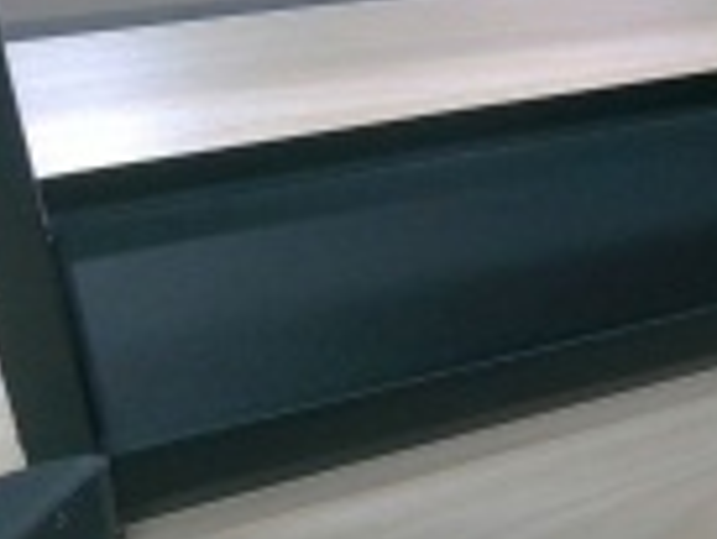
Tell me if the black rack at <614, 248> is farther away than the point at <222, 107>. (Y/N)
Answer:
N.
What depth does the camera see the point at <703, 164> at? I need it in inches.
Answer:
Around 9.3 in.
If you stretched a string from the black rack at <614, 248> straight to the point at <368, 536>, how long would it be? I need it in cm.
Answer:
Around 8.0 cm.
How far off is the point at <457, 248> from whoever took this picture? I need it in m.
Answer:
Around 0.212 m.
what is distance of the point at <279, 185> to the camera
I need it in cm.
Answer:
Around 23.9 cm.
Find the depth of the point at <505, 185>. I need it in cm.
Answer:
Around 23.5 cm.
